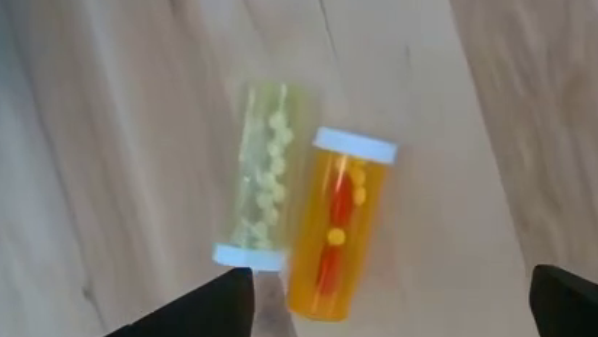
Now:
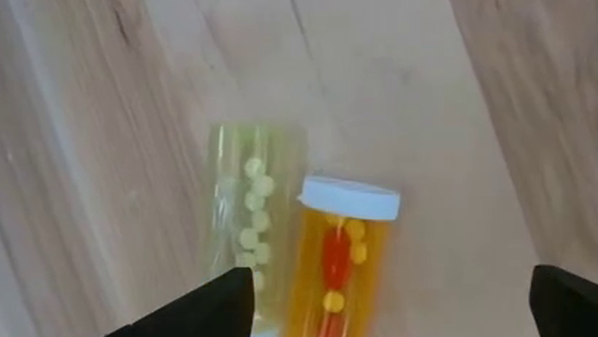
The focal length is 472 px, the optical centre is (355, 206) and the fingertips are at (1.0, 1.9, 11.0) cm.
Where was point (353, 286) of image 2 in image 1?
[353, 223]
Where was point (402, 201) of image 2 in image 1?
[398, 154]
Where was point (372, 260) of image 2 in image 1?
[370, 201]
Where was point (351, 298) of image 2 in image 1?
[352, 233]
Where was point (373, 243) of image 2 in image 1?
[372, 186]
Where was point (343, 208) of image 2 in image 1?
[349, 149]
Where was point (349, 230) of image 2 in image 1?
[352, 175]
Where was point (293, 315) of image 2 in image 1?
[301, 243]
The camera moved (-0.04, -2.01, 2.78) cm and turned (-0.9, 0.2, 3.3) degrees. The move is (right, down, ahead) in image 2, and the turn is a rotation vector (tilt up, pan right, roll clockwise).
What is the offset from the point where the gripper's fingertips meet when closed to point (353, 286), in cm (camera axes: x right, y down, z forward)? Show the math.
Same point in image 1: (353, 223)
Lens distortion: small
Without the rotation = (353, 223) rotated by (0.9, -0.2, -3.3) degrees = (352, 216)
Disparity in y = 216 - 286 = -70 px
Pixels from centre = 216 - 206 = 10 px
Depth = (focal length * move down - pixels from centre * move ahead) / disparity = (472 * (-2.01) - 10 * 2.78) / (-70) = (-948.72 - 27.8) / (-70) = -976.52 / (-70) = 14.0 cm
Right of the camera = (x - centre x) * depth / focal length = (353 - 355) * 14.0 / 472 = -0.1 cm
Down from the camera = (y - centre y) * depth / focal length = (286 - 206) * 14.0 / 472 = 2.4 cm
From the fingertips = (right, down, depth) - fingertips = (-0.1, 2.4, 14.0) - (1.0, 1.9, 11.0) = (-1.1, 0.5, 3.0) cm
Between the fingers? no
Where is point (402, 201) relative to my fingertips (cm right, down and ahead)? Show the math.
Same point in image 1: (398, 154)
Lens distortion: small
Without the rotation = (398, 154) rotated by (0.9, -0.2, -3.3) degrees = (393, 144)
Disparity in y = 144 - 201 = -57 px
Pixels from centre = 144 - 206 = -62 px
Depth = (focal length * move down - pixels from centre * move ahead) / disparity = (472 * (-2.01) - (-62) * 2.78) / (-57) = (-948.72 - (-172.36)) / (-57) = -776.36 / (-57) = 13.6 cm
Right of the camera = (x - centre x) * depth / focal length = (402 - 355) * 13.6 / 472 = 1.4 cm
Down from the camera = (y - centre y) * depth / focal length = (201 - 206) * 13.6 / 472 = -0.1 cm
From the fingertips = (right, down, depth) - fingertips = (1.4, -0.1, 13.6) - (1.0, 1.9, 11.0) = (0.4, -2.0, 2.6) cm
Between the fingers? no
